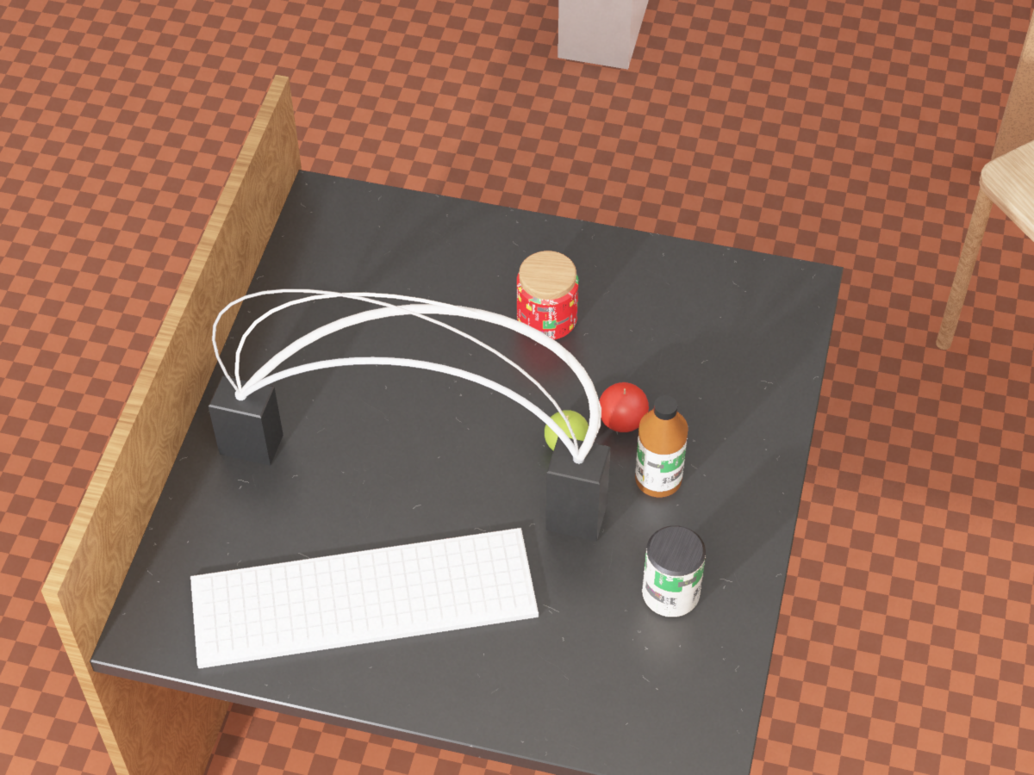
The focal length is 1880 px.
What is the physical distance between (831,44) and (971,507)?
1174 mm

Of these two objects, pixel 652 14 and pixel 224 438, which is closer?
pixel 224 438

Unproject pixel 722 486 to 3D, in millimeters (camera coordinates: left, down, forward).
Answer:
(-276, 134, 2527)

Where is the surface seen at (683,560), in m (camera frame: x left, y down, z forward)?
(-0.207, 0.214, 2.331)

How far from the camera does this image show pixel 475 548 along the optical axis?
2.46 metres

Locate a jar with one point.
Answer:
(548, 294)

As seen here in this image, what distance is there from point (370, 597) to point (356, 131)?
1.64 m

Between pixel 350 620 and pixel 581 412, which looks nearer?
pixel 350 620

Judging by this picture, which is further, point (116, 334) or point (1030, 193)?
point (116, 334)

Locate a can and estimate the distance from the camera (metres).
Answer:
(673,571), 2.321 metres

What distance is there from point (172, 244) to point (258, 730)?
1.07 m

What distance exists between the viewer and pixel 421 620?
2.39 metres

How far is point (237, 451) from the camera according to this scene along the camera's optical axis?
100.07 inches

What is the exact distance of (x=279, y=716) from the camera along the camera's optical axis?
10.035ft

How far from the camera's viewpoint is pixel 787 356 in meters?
2.66

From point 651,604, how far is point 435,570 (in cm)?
28.2

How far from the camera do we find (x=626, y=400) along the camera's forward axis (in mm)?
2536

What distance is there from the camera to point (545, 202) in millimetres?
3721

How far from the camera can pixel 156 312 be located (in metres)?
3.56
